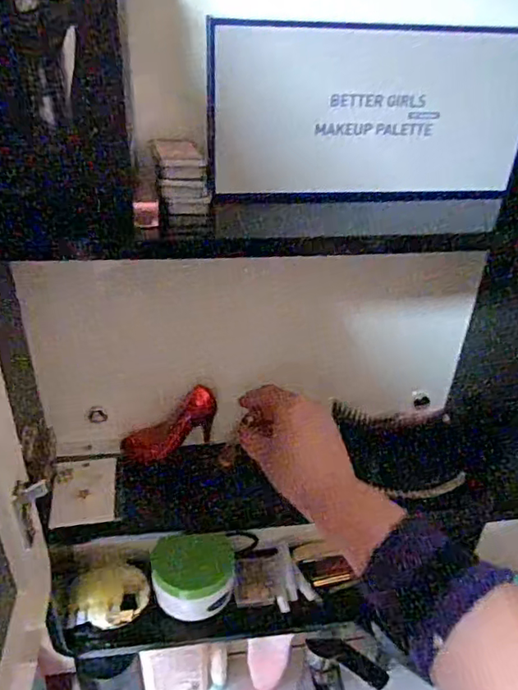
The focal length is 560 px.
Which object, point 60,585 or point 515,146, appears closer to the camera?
point 515,146

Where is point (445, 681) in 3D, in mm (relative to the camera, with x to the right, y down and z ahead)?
(108, 196, 318)

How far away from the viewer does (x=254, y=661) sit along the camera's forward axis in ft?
2.556

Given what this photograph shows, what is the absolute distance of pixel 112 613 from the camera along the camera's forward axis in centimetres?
60.3

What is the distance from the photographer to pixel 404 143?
16.91 inches

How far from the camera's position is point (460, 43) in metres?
0.403

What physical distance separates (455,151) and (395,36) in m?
0.096

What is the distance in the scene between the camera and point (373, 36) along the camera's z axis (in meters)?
0.394

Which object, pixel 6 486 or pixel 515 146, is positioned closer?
pixel 6 486

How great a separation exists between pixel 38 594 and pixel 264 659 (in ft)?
1.446

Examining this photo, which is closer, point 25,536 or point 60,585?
point 25,536

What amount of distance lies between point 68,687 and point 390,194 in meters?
0.786

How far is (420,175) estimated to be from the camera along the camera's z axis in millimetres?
443

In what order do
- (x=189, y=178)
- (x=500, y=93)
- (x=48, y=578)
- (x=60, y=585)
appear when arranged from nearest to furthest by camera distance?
1. (x=189, y=178)
2. (x=500, y=93)
3. (x=48, y=578)
4. (x=60, y=585)

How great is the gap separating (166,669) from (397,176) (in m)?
0.701

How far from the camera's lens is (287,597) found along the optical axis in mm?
646

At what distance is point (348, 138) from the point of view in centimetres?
42.2

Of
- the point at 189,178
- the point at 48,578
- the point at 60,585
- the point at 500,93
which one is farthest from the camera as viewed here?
the point at 60,585

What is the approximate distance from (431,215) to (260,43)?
18.5 cm

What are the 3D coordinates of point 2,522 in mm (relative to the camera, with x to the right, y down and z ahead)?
(-187, 129, 397)

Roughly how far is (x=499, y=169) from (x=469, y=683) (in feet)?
1.208

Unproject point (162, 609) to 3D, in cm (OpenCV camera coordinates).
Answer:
(-10.9, 29.9, 61.6)

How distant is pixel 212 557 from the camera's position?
24.92 inches
